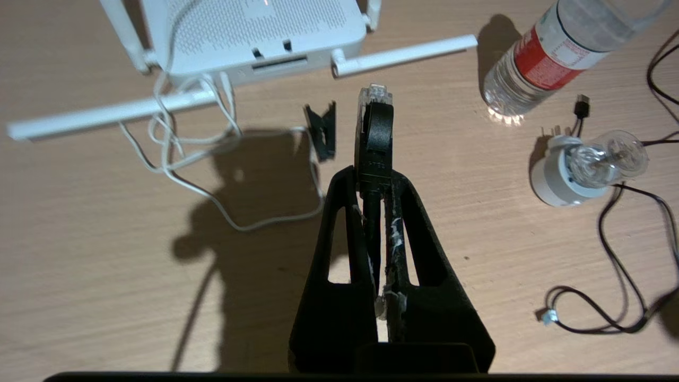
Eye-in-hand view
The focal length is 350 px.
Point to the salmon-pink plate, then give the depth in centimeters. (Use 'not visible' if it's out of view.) not visible
Point to a white router, then give the depth in centimeters. (Use 'not visible' if it's out of view.) (249, 32), 35.7 cm
